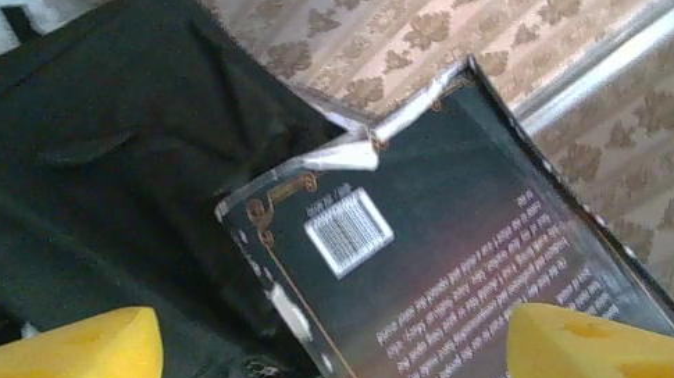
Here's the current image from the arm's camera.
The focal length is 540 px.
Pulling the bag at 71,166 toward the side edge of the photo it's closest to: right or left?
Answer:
left
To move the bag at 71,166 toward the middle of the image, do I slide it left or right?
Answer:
right
